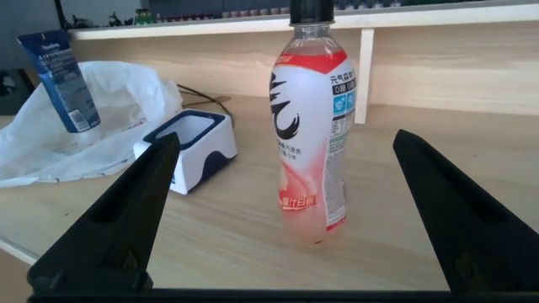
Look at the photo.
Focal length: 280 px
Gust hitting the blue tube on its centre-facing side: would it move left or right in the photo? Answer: left
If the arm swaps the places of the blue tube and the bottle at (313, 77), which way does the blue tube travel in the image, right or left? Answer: right
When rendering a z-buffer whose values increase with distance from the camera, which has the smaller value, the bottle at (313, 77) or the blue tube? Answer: the bottle
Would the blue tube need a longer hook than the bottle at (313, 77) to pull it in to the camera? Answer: yes
